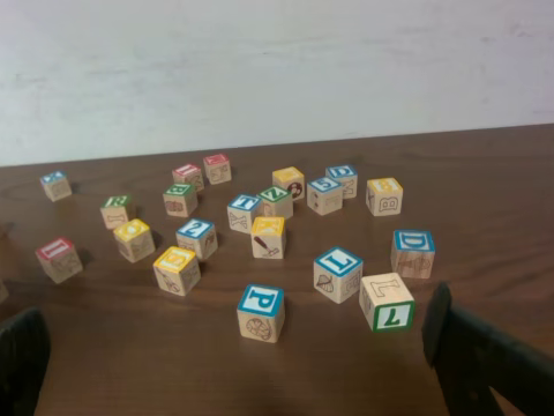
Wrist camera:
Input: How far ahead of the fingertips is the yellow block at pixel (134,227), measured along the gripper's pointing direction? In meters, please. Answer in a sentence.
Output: The forward distance from the fingertips along the approach axis to the yellow block at pixel (134,227) is 0.279 m.
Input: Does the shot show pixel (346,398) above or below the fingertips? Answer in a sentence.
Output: In the shot, pixel (346,398) is below the fingertips.
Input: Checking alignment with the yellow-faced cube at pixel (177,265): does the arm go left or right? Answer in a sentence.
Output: Relative to the end effector, the yellow-faced cube at pixel (177,265) falls on the left.
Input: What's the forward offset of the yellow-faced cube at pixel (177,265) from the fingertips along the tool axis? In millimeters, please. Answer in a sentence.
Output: Looking down the gripper's axis, the fingertips are behind the yellow-faced cube at pixel (177,265) by 212 mm.
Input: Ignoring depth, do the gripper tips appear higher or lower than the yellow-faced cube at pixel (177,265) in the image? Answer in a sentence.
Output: In the image, the gripper tips appear lower than the yellow-faced cube at pixel (177,265).
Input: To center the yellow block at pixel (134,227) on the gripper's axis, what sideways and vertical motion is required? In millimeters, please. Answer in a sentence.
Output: In gripper coordinates, pointing the fingers straight at the yellow block at pixel (134,227) calls for a shift of 107 mm left and 113 mm down.
